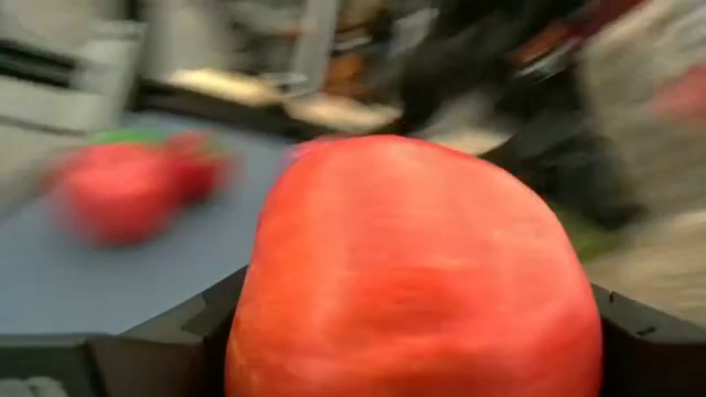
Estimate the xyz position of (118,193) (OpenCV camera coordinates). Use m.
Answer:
(-0.175, -0.006, 0.265)

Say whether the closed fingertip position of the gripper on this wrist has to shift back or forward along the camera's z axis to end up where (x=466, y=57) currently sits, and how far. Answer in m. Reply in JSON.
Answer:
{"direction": "forward", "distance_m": 0.164}

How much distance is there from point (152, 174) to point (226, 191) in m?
0.10

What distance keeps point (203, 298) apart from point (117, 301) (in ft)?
0.78

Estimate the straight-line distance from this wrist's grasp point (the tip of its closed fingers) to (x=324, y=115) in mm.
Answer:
480

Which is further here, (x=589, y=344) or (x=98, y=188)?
(x=98, y=188)

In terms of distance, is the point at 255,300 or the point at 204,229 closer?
the point at 255,300

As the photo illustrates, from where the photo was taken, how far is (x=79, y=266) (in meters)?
0.27

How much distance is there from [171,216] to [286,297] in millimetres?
321

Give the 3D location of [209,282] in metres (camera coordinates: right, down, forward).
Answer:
(-0.118, 0.066, 0.291)

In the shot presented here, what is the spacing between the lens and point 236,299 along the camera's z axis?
0.07 metres

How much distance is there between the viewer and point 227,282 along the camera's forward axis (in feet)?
0.26

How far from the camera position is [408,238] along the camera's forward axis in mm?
62

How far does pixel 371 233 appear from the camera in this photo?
0.06 m

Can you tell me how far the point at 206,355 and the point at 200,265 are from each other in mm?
269

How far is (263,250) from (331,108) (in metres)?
0.54

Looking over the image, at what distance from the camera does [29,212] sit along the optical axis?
0.984ft

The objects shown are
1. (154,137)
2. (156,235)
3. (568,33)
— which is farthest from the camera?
(154,137)

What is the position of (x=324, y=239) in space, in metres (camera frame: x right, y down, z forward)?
(-0.005, 0.007, 0.064)

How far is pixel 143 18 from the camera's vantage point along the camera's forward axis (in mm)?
430

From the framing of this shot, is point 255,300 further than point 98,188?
No

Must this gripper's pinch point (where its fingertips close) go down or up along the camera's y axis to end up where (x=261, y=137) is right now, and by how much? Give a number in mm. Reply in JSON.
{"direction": "up", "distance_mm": 106}

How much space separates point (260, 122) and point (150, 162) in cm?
21.2

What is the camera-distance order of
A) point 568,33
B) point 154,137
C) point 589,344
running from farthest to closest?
point 154,137
point 568,33
point 589,344

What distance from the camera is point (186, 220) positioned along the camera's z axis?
34.1cm

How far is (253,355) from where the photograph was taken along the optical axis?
59 mm

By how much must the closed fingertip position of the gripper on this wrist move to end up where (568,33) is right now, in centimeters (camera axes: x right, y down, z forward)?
(13.1, -12.9, 12.5)
